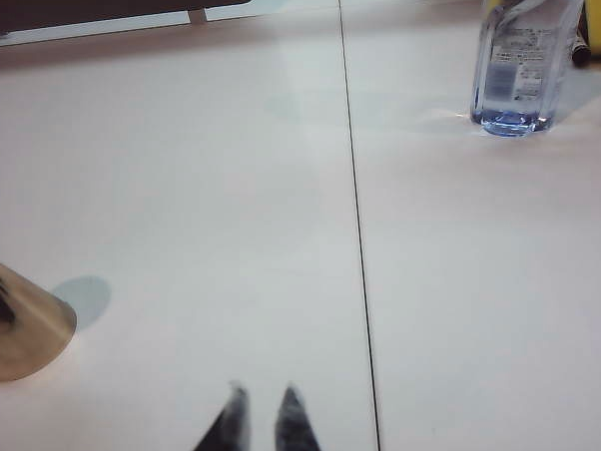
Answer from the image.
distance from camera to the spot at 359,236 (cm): 28.2
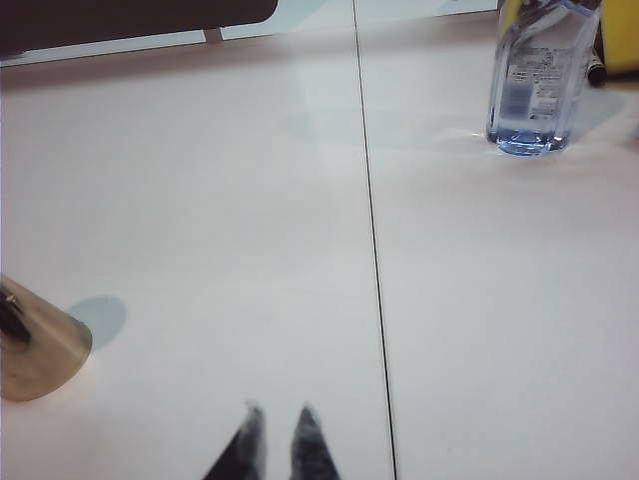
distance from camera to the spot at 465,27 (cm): 57.5
